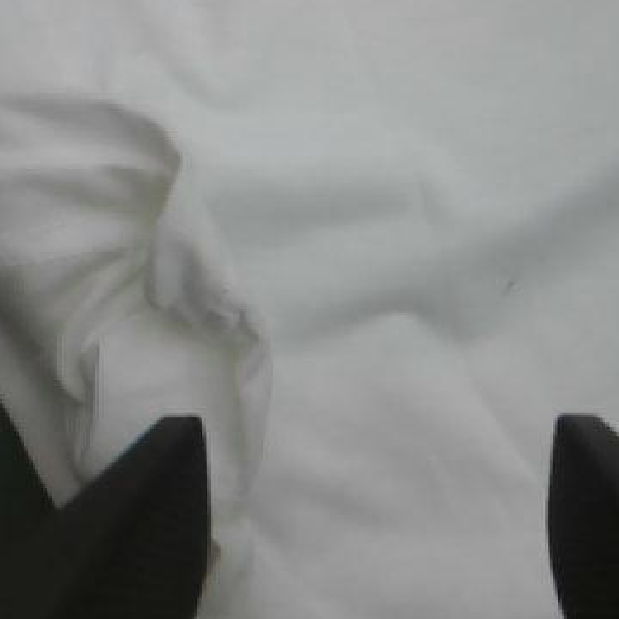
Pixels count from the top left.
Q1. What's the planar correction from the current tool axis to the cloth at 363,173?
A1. left by 4 mm, then up by 17 mm

